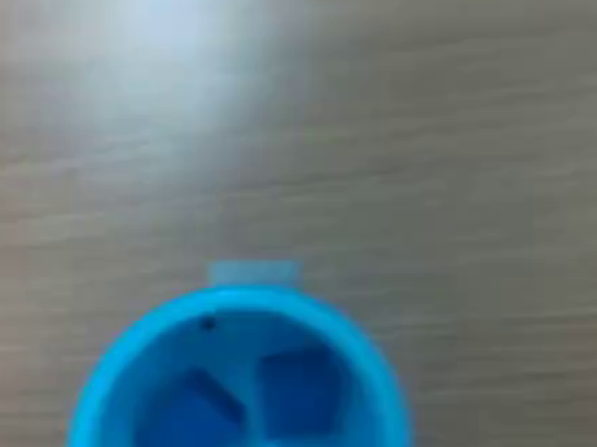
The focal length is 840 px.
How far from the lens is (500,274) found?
0.32 metres

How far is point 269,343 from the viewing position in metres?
0.31

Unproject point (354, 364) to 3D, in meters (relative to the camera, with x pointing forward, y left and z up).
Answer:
(0.243, -0.016, -0.041)

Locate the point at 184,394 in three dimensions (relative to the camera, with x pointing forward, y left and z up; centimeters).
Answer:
(30.3, 4.1, -6.1)

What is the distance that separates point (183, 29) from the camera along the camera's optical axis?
1.020 feet

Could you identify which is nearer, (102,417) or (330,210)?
(102,417)

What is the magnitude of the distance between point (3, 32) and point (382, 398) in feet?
0.63

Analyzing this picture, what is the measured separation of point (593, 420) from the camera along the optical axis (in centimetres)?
31.9

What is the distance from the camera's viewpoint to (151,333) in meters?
0.25

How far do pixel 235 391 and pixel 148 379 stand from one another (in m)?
0.04

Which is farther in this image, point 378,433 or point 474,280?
point 474,280

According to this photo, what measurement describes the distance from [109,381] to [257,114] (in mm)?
116

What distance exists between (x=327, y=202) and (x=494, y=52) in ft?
0.27

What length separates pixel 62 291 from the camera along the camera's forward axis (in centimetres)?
32.0

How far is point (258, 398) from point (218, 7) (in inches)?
5.75

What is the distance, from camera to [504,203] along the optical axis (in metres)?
0.31

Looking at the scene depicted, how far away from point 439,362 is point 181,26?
0.521 feet

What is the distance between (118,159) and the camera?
315mm

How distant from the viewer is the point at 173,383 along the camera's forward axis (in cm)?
30.4

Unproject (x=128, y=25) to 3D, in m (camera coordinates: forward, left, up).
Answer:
(0.311, 0.063, 0.074)

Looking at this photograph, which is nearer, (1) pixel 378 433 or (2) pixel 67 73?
(1) pixel 378 433
